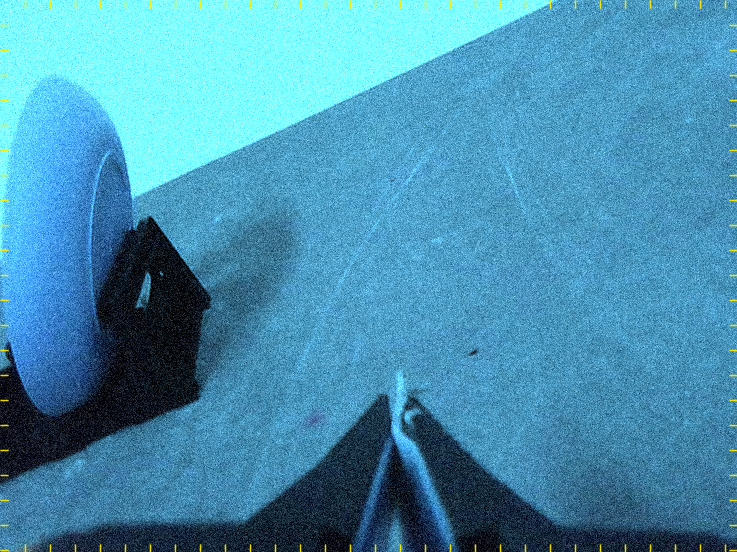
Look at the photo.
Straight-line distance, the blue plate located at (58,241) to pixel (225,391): 12.8 centimetres.
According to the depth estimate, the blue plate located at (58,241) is 29.8 centimetres from the camera.
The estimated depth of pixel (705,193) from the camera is 33.7 centimetres.
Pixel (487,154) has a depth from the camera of 48.9 centimetres.
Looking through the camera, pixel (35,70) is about 71.1 centimetres away.
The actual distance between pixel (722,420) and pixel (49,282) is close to 29.7 centimetres.
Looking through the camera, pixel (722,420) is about 22.4 centimetres away.
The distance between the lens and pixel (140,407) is 37.4 centimetres.
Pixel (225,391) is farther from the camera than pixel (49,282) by 7.6 centimetres.
